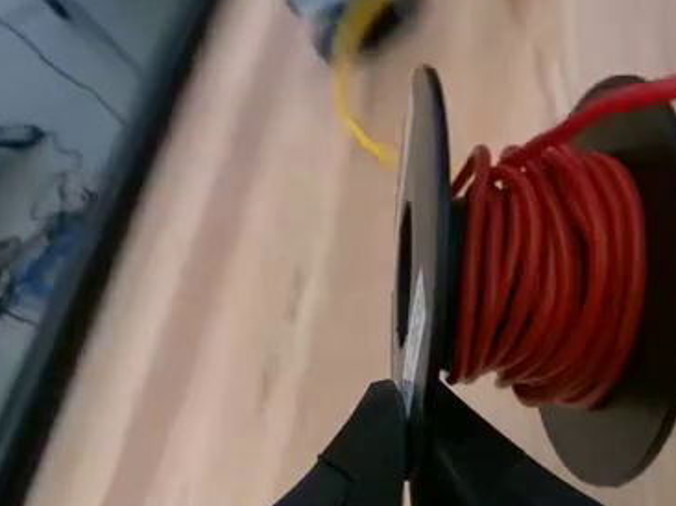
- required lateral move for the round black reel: right
